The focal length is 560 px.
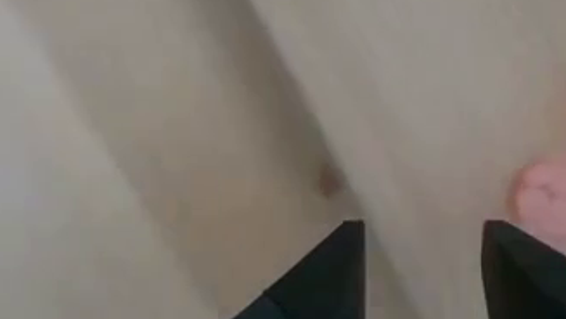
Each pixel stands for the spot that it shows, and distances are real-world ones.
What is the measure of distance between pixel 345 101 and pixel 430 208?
0.034m

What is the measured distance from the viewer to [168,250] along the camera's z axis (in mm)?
173

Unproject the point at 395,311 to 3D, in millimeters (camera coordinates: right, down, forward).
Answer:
(37, 50, 181)

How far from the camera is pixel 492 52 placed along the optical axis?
0.141 meters

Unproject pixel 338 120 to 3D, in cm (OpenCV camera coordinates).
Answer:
(1.4, -0.9, 13.4)

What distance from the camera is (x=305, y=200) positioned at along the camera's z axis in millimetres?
179

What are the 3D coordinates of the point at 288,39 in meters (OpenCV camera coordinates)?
(0.002, -0.028, 0.133)

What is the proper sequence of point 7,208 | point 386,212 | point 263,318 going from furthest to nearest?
point 7,208
point 386,212
point 263,318

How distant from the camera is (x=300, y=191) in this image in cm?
17.8

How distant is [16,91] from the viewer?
169 millimetres

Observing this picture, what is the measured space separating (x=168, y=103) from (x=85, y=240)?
45 mm

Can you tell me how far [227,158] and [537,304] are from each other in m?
0.113

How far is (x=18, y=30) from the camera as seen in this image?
169mm

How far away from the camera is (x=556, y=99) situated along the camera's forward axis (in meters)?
0.143

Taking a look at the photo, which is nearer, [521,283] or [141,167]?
[521,283]

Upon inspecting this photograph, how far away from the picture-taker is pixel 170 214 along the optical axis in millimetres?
173

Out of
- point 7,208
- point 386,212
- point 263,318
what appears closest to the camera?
point 263,318

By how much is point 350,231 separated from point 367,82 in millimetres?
53

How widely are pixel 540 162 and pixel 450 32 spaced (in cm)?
4.3

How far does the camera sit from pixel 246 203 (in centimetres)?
17.6

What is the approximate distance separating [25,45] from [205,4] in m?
0.050

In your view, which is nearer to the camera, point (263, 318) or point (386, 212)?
point (263, 318)
